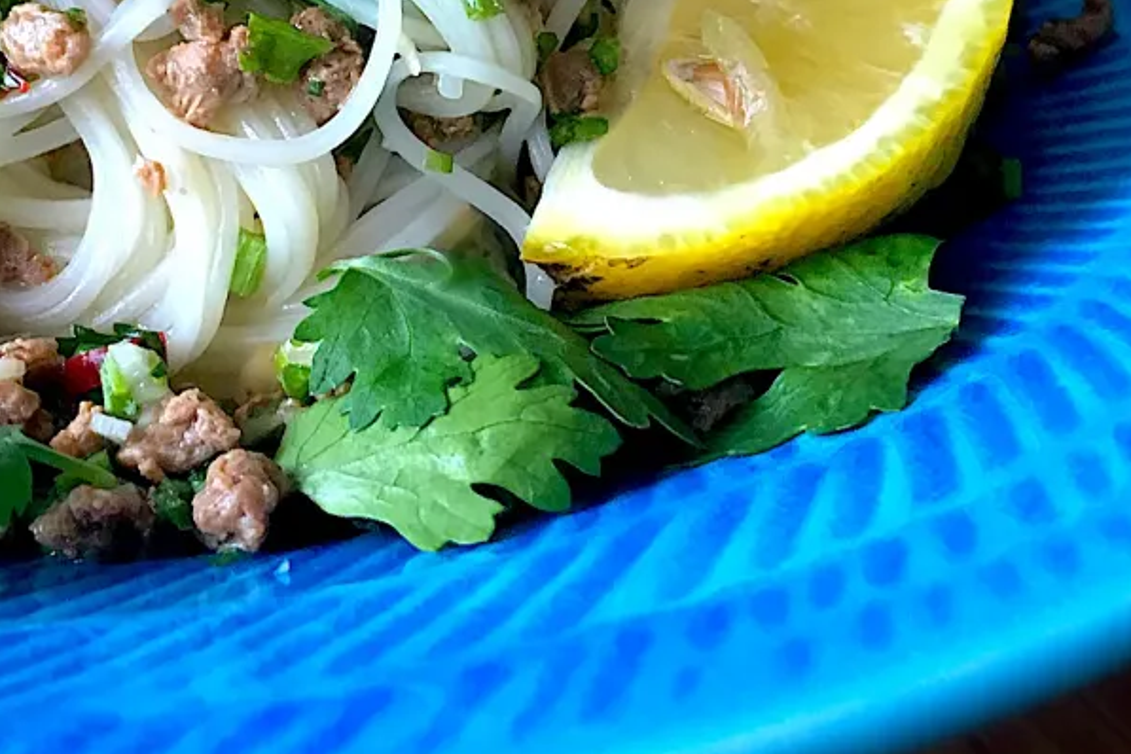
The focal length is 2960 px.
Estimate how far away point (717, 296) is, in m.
0.318
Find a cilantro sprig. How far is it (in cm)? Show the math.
Position in the image: (434, 341)
Opposite edges: (309, 315), (684, 429)
Size in pixels = √((684 - 309)² + (429 - 315)²) = 392 px
Real size ≈ 4.0 cm
Distance from the camera = focal length · real size / size in pixels = 2960 · 4.0 / 392 = 30.2 cm
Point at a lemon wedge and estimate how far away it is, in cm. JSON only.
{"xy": [790, 33], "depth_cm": 34.0}
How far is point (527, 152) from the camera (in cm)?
33.9
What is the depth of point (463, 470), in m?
0.291
